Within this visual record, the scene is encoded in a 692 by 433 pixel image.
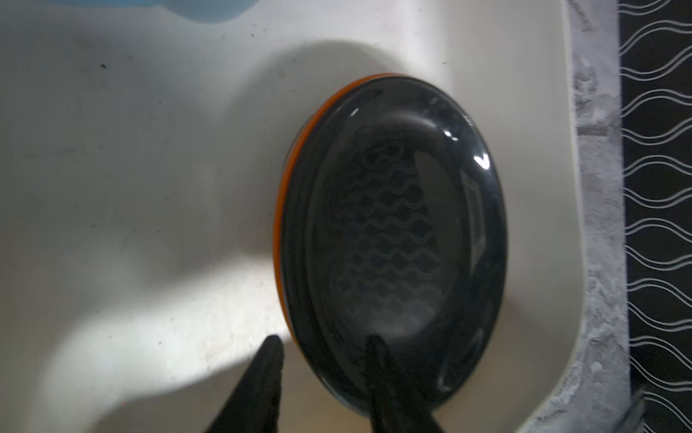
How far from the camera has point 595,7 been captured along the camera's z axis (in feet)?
1.092

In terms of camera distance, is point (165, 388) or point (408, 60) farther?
point (408, 60)

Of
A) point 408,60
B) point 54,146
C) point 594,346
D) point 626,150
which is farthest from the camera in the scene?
point 626,150

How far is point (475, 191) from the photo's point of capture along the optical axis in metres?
0.156

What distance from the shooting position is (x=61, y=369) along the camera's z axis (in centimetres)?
10.5

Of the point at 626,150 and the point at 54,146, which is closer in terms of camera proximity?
the point at 54,146

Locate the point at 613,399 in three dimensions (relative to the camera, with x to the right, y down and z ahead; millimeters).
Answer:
(354, 226, 408)

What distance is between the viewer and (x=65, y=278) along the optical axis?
102 millimetres

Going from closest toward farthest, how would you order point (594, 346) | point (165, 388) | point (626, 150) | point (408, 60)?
point (165, 388) < point (408, 60) < point (594, 346) < point (626, 150)

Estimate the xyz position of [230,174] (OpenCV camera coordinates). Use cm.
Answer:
(-5.8, -2.0, 13.0)

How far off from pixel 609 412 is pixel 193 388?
523mm

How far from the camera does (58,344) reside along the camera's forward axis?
103 mm

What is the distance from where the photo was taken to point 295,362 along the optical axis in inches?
6.23

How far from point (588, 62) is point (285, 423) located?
456 mm

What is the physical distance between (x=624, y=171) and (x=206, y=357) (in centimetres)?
58.2

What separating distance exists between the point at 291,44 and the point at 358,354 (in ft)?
0.487

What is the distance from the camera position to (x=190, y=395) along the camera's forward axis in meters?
0.131

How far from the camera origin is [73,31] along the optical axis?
0.308 feet

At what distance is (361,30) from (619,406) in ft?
1.851

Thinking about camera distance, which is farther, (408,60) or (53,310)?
(408,60)

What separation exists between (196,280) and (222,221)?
0.093ft

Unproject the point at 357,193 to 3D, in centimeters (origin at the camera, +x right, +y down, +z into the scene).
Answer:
(0.5, -1.1, 12.9)

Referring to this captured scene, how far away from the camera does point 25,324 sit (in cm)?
9.8
